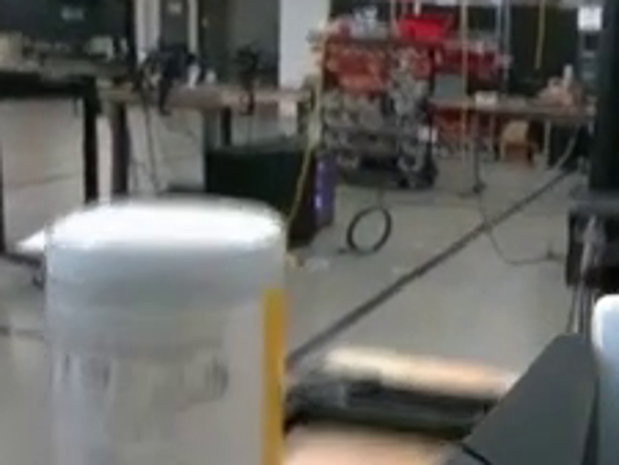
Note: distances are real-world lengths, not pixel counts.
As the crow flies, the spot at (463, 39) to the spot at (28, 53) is 238 centimetres.
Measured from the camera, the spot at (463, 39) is 522 centimetres away.
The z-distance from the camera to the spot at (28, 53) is 401 centimetres.
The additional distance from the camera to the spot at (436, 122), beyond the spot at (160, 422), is 503 centimetres.
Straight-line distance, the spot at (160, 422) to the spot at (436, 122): 516 centimetres.
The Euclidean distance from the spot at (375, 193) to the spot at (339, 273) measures 146 centimetres.
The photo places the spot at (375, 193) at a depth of 565 centimetres.
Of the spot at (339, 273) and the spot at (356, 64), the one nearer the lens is the spot at (339, 273).
